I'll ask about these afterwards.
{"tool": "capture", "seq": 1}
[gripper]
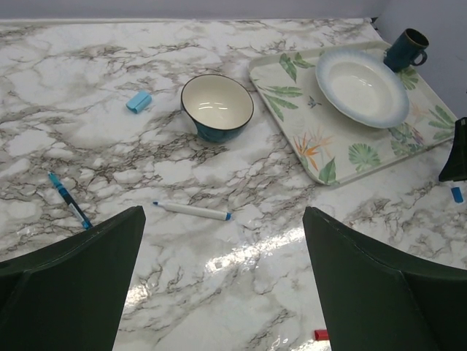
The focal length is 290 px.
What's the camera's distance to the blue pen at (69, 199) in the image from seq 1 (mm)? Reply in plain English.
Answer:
Seen from the camera, the blue pen at (69, 199) in the image from seq 1 lies at a depth of 377mm.
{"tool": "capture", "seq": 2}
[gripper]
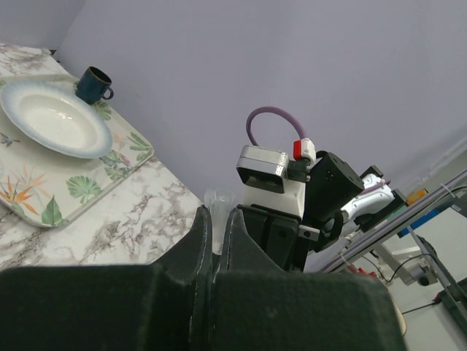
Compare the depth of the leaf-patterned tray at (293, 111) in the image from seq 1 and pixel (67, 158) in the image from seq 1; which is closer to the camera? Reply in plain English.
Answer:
Between the leaf-patterned tray at (293, 111) in the image from seq 1 and pixel (67, 158) in the image from seq 1, the one more in the foreground is pixel (67, 158) in the image from seq 1.
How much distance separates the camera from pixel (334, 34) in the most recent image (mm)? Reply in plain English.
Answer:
The range from the camera to pixel (334, 34) in the most recent image is 719mm.
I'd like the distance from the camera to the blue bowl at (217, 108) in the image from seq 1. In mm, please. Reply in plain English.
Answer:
Judging by eye, the blue bowl at (217, 108) in the image from seq 1 is 484mm from the camera.
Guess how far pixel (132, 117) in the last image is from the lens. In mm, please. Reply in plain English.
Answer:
The range from the camera to pixel (132, 117) in the last image is 860mm.
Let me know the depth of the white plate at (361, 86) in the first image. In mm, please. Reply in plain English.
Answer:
From where the picture was taken, the white plate at (361, 86) in the first image is about 615mm away.
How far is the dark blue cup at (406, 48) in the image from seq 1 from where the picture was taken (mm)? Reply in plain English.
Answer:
The range from the camera to the dark blue cup at (406, 48) in the image from seq 1 is 646mm.
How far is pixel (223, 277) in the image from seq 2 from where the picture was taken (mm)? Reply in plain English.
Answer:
The estimated depth of pixel (223, 277) in the image from seq 2 from the camera is 35mm.
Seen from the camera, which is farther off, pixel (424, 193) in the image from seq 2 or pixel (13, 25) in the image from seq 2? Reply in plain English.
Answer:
Of pixel (424, 193) in the image from seq 2 and pixel (13, 25) in the image from seq 2, the one sitting further away is pixel (424, 193) in the image from seq 2.
